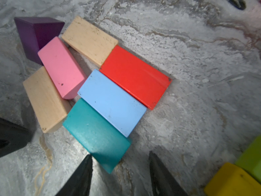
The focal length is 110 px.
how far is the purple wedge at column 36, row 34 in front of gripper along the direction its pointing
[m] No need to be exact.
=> 0.07
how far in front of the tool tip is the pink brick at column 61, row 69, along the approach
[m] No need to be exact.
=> 0.05
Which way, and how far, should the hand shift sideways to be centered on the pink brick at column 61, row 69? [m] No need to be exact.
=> 0.06 left
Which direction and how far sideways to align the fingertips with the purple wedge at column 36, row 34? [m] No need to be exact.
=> 0.09 left
